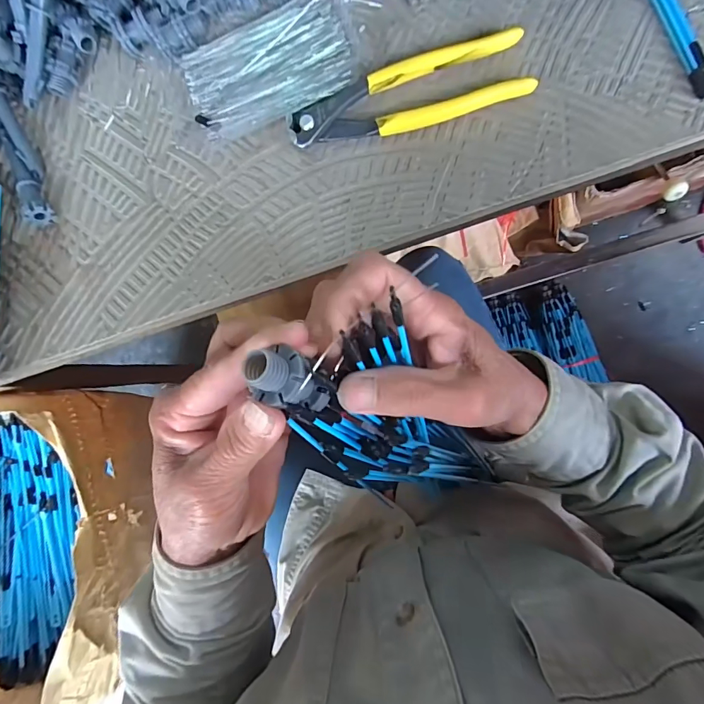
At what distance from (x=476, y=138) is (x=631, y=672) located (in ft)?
0.99

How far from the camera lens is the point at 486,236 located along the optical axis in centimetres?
84.2

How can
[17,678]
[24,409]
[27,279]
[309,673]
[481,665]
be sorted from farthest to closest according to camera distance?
[17,678], [24,409], [27,279], [309,673], [481,665]

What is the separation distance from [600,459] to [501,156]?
205 mm

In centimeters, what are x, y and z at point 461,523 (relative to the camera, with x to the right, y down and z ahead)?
(9.0, 14.2, 34.9)

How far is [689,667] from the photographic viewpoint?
0.16 m

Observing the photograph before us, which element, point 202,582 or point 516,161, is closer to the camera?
point 202,582

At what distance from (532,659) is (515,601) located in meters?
0.02

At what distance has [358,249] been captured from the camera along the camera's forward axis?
302 millimetres

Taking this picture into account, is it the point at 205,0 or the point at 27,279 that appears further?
the point at 27,279

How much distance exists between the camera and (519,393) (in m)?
0.21

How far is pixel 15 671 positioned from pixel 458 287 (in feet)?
2.34

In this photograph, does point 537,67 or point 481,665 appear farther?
point 537,67

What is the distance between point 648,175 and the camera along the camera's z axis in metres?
0.76

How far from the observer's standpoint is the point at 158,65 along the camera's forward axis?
0.33 metres

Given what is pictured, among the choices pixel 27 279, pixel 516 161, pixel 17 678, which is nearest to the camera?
pixel 516 161

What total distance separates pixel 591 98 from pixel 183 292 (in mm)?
314

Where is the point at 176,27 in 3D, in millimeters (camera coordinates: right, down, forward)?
(-128, -237, 309)

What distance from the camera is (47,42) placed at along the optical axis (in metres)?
0.32

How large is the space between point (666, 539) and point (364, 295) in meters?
0.25

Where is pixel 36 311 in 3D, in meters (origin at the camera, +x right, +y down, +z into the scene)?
(-0.251, -0.032, 0.337)

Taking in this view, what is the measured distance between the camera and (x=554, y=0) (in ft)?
0.95

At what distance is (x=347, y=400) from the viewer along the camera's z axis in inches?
6.78
